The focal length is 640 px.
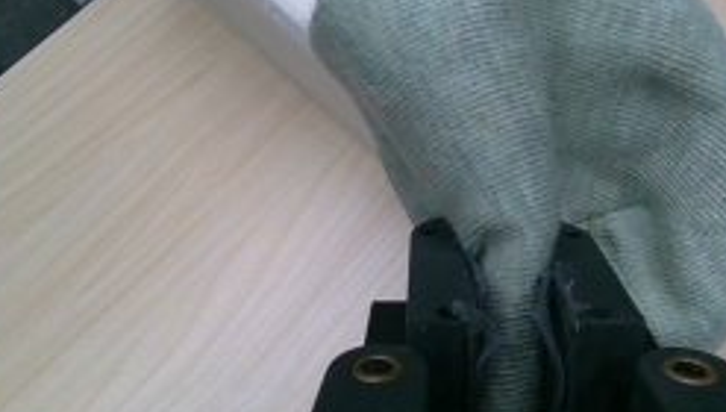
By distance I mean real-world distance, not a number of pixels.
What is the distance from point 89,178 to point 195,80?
0.285ft

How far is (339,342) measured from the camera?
0.325m

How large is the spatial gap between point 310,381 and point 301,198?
0.102 metres

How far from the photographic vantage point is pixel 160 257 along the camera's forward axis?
1.224 feet

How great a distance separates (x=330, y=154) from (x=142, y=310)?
0.134 m

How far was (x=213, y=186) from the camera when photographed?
0.384 metres

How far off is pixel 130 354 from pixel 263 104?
0.161 metres

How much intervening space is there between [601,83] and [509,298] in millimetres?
38

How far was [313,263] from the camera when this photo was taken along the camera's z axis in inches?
13.67

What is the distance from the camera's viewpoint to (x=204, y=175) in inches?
15.32

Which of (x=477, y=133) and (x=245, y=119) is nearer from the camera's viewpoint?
(x=477, y=133)

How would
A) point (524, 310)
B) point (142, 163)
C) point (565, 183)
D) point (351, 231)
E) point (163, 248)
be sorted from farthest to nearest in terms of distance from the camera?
1. point (142, 163)
2. point (163, 248)
3. point (351, 231)
4. point (565, 183)
5. point (524, 310)

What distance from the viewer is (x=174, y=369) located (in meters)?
0.342

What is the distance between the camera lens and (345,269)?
1.118 feet

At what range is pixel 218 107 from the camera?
407 mm

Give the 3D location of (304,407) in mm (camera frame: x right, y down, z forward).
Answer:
(-28, 100, 316)

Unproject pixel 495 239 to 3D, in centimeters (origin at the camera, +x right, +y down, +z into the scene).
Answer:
(2.0, 0.5, 9.3)

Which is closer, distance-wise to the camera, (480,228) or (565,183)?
(480,228)

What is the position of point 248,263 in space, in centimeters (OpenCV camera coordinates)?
(-6.1, 3.2, 35.7)

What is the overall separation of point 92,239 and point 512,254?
347 millimetres

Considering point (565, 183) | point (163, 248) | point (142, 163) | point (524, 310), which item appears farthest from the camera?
point (142, 163)

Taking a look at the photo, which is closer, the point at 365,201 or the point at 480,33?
the point at 480,33

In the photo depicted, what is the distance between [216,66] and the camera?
0.422 meters
